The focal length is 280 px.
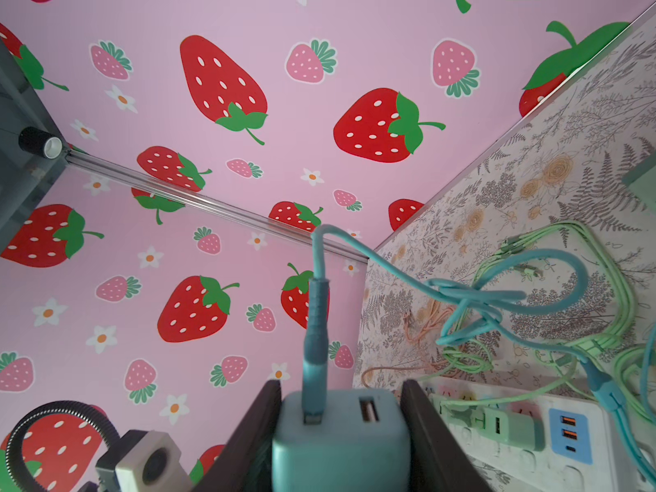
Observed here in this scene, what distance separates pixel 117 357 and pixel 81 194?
1.473ft

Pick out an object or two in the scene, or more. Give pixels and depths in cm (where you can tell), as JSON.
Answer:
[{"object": "power strip", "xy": [517, 464], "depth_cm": 27.3}, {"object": "plug", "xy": [338, 447], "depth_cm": 7.3}, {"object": "teal cable", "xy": [316, 324]}, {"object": "green charger", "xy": [496, 425], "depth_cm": 25.9}]

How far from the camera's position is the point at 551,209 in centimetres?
34.3

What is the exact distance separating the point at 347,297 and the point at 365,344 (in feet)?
0.647

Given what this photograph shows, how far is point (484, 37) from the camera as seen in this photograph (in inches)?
14.93

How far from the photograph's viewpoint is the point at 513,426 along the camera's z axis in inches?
9.82

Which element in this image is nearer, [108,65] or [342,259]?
[108,65]

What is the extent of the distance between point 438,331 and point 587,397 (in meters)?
0.247

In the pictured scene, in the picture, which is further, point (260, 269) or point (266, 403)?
point (260, 269)

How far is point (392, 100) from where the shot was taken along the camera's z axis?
498mm

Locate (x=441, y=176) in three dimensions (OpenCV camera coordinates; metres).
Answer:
(0.263, -0.150, 0.618)

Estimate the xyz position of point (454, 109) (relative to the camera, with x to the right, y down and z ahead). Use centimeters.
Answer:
(23.0, -23.0, 47.8)

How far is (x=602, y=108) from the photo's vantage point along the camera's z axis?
0.312 m

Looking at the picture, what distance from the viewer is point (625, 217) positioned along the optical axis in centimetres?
26.1

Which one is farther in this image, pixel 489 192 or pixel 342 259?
pixel 342 259

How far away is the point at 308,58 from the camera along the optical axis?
0.473 meters

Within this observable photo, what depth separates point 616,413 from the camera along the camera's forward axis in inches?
8.24

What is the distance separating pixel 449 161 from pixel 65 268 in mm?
976
